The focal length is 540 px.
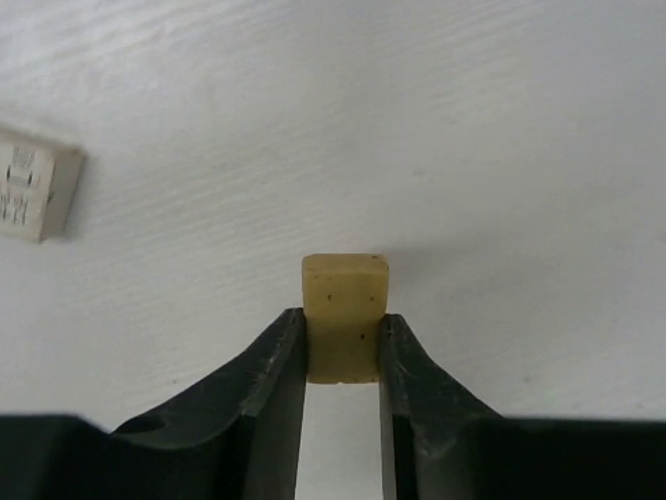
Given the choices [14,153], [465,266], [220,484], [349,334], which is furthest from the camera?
[465,266]

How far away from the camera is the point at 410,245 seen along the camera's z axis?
0.192 meters

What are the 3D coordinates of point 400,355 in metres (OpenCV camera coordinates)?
(0.014, 0.021, 0.108)

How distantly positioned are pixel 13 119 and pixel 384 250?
0.129 m

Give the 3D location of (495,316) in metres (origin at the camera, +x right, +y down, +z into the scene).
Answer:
(0.061, 0.025, 0.199)

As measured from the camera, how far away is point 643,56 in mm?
181

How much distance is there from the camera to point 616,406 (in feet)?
0.682

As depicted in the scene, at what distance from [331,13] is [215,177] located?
6.6 cm

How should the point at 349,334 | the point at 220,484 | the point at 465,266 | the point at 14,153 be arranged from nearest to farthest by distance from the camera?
the point at 220,484 < the point at 349,334 < the point at 14,153 < the point at 465,266

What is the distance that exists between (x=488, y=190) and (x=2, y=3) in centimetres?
16.7

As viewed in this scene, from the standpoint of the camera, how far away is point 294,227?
19.0cm

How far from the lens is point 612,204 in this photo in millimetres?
191

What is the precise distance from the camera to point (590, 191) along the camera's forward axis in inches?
7.48

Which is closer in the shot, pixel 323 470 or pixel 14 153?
pixel 14 153

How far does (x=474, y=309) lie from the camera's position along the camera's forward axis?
198 millimetres

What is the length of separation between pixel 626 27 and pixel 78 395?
23.3 centimetres

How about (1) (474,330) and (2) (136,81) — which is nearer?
(2) (136,81)

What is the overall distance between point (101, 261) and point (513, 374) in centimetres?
15.6

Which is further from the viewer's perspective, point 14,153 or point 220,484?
point 14,153

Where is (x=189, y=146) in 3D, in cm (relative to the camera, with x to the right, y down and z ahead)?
(-4.8, -3.4, 18.3)

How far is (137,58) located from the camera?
0.582 ft

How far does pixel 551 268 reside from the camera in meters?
0.195
